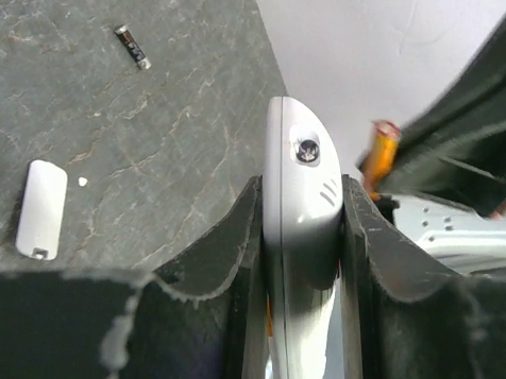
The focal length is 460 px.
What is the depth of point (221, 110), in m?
0.531
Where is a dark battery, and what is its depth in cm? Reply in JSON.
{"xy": [122, 33], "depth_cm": 38.7}
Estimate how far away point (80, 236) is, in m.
0.303
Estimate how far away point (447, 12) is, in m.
0.726
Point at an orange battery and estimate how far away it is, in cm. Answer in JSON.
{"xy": [386, 135], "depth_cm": 20.2}
